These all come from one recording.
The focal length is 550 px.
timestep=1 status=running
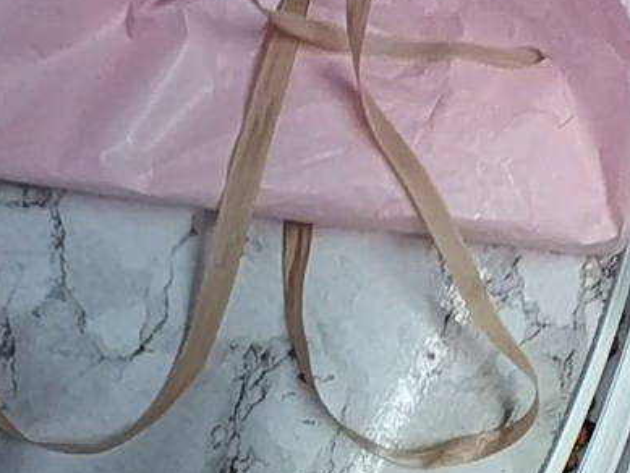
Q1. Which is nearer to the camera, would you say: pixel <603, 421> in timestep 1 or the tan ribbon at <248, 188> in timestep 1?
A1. The tan ribbon at <248, 188> in timestep 1 is in front.

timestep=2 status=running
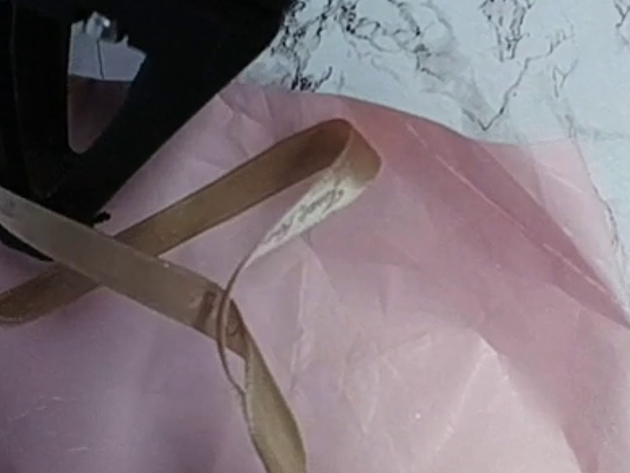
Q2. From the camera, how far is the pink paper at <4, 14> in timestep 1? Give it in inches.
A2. Around 5.9 inches.

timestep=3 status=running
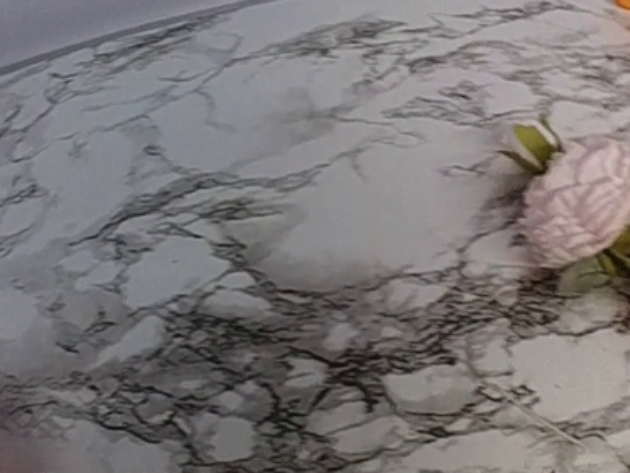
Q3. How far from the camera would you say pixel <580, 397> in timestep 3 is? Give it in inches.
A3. Estimated at 8.6 inches.

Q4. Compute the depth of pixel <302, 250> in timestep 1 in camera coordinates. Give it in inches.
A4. 7.5 inches.

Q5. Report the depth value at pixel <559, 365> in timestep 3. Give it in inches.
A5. Looks like 8.9 inches.

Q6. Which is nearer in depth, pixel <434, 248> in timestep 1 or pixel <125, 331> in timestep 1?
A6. Pixel <125, 331> in timestep 1 is closer.

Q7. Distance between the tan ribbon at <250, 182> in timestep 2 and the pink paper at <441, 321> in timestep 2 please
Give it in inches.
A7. Around 2.7 inches, point to point.

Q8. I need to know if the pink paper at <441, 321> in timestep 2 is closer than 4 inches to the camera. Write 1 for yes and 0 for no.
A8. 0

